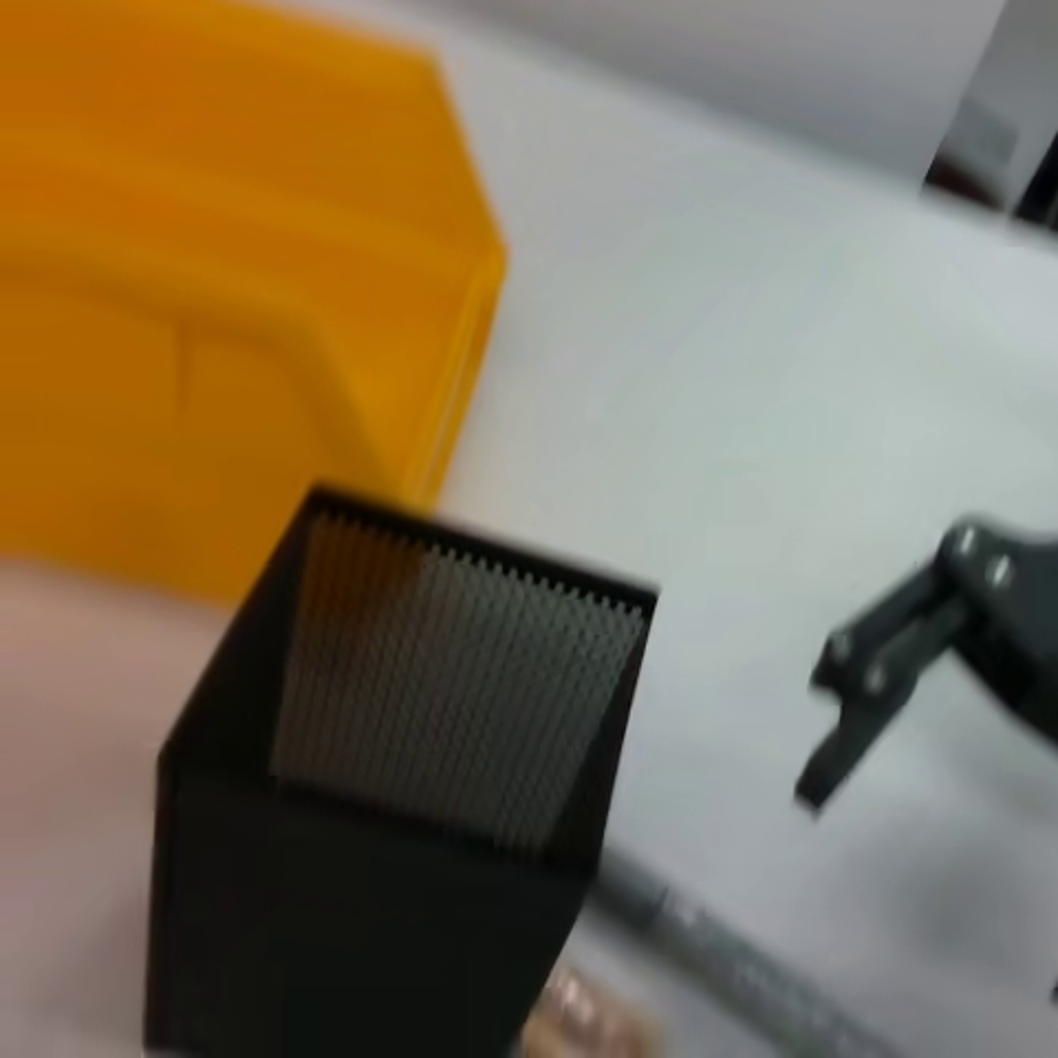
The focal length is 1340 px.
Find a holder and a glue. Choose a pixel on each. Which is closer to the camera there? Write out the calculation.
Holder: pixel (400, 838), depth ~ 21.9 cm
Glue: pixel (728, 970), depth ~ 33.6 cm
Compare the depths: 21.9 < 33.6
Answer: holder
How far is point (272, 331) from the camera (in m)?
0.294
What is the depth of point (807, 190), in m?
0.665
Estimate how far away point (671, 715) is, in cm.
39.6
